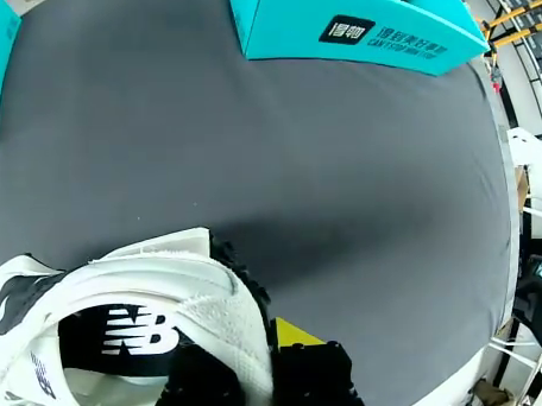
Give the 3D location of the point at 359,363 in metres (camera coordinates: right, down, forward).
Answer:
(0.136, 0.236, 0.300)

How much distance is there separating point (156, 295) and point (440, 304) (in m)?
0.45

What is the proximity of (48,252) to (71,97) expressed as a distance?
200mm

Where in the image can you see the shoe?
[125, 341]

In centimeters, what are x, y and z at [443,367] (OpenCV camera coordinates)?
(38.1, 33.8, 35.2)

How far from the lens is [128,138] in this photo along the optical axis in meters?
0.24

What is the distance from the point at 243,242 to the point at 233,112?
0.15m

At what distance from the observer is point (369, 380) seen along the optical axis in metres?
0.30

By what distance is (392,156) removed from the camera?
0.32 meters

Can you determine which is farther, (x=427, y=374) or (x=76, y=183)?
(x=427, y=374)

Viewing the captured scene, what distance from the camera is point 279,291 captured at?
276 millimetres

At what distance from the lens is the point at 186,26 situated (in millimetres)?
259

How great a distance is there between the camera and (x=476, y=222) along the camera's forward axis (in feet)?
1.20

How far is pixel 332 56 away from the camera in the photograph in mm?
292

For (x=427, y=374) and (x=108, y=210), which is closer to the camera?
(x=108, y=210)

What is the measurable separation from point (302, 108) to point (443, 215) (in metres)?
0.28

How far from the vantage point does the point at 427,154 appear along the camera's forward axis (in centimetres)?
33.3
